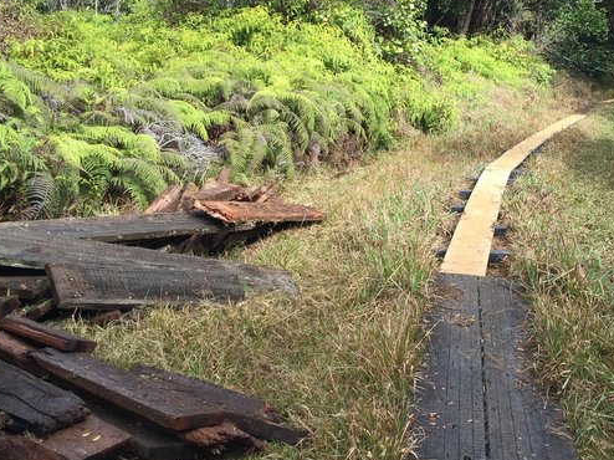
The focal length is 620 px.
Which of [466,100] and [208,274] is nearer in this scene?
[208,274]

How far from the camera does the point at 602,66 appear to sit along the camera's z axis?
2235 cm

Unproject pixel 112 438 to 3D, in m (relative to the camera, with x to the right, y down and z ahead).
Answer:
(-0.69, 0.75, 2.34)

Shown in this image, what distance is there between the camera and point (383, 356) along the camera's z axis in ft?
9.31

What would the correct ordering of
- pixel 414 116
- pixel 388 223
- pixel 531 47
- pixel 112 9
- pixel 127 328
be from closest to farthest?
pixel 127 328 → pixel 388 223 → pixel 414 116 → pixel 531 47 → pixel 112 9

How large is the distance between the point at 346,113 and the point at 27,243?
5.29 meters

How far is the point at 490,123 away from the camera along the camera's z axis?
1148cm

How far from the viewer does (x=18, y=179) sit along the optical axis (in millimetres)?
4826

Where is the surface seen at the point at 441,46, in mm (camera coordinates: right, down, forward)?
(3869, -5257, 17411)

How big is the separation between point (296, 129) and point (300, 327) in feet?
13.9

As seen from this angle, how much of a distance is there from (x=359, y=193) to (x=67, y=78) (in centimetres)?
353

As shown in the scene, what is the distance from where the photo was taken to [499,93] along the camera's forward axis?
15.1 m

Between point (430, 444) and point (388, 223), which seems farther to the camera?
point (388, 223)

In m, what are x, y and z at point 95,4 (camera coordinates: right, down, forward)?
(-8.95, -9.67, 27.82)

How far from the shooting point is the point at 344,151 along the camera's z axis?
321 inches

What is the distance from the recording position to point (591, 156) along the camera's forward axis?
8039mm

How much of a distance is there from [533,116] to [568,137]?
3.46m

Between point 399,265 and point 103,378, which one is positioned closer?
point 103,378

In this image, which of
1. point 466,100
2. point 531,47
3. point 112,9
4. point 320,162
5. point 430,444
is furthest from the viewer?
point 112,9

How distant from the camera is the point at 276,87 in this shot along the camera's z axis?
8.04 meters

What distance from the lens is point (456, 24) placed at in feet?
74.1

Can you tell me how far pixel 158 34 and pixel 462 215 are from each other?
733 centimetres

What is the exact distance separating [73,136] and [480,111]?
922cm
